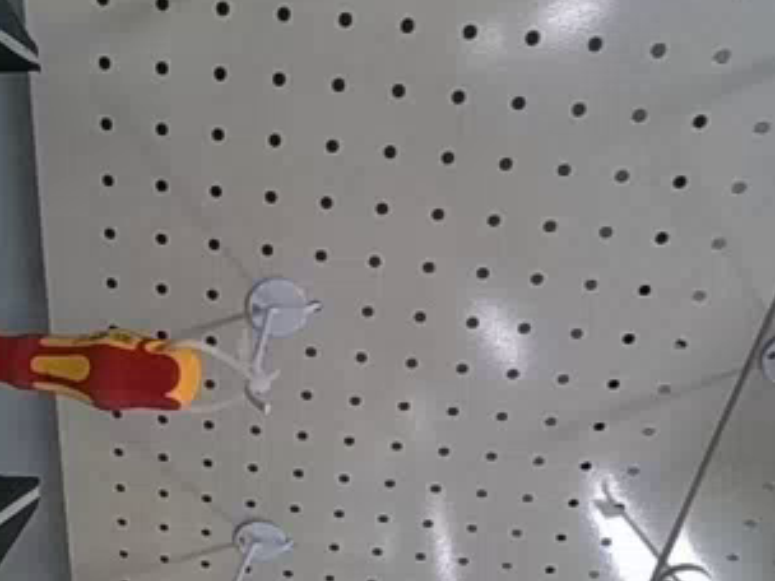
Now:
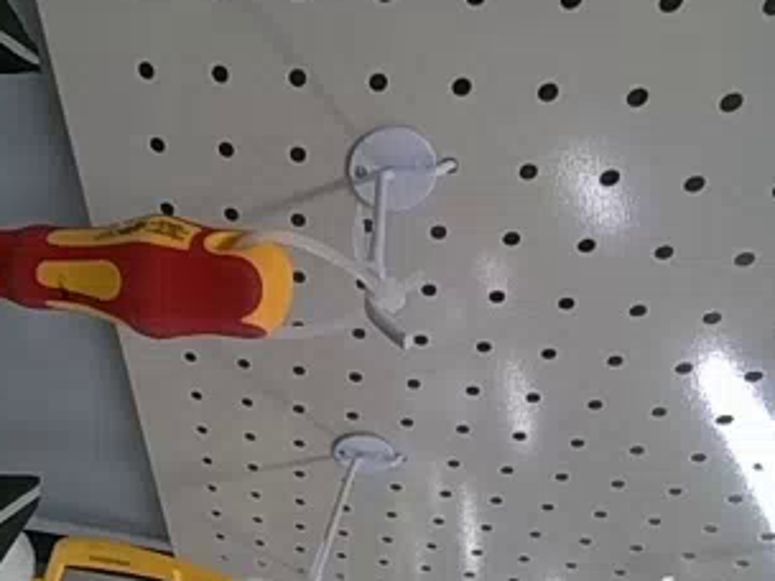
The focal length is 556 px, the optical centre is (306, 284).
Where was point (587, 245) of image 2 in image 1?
[412, 363]
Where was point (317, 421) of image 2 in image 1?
[221, 510]
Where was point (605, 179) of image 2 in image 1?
[417, 318]
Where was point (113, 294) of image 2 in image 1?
[83, 377]
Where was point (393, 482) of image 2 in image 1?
[285, 569]
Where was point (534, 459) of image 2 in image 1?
[396, 541]
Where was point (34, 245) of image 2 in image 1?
[30, 346]
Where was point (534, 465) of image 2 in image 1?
[397, 546]
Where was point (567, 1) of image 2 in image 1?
[379, 210]
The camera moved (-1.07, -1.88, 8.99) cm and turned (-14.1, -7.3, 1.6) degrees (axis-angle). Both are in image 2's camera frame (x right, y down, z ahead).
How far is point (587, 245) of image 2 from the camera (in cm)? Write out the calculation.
Same point in image 1: (412, 363)
Lens distortion: small
With the camera's turn undone = (412, 363) rotated by (14.1, 7.3, -1.6) degrees = (488, 221)
Disparity in x = 488 - 587 = -99 px
Pixels from centre = 488 - 306 = 182 px
Depth = (focal length · move right - pixels from centre · move ahead) / disparity = (556 · (-1.07) - 182 · 8.99) / (-99) = (-594.92 - 1636.18) / (-99) = -2231.1 / (-99) = 22.5 cm
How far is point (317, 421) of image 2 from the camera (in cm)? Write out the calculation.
Same point in image 1: (221, 510)
Lens distortion: small
With the camera's turn undone = (221, 510) rotated by (14.1, 7.3, -1.6) degrees = (300, 362)
Disparity in y = 362 - 421 = -59 px
Pixels from centre = 362 - 284 = 78 px
Depth = (focal length · move down - pixels from centre · move ahead) / disparity = (556 · (-1.88) - 78 · 8.99) / (-59) = (-1045.28 - 701.22) / (-59) = -1746.5 / (-59) = 29.6 cm
